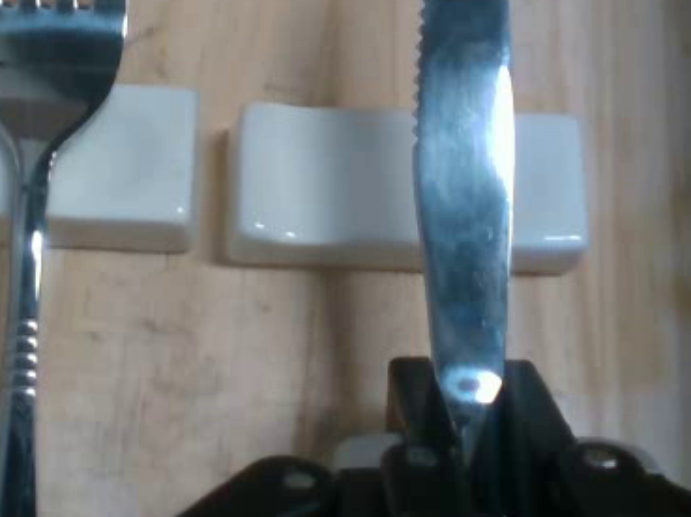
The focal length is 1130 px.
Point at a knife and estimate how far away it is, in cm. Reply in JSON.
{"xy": [465, 148], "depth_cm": 17.6}
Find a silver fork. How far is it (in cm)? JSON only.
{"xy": [36, 73], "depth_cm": 22.8}
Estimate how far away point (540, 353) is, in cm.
24.0
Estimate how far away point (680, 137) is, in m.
0.260
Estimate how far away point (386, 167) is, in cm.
23.5
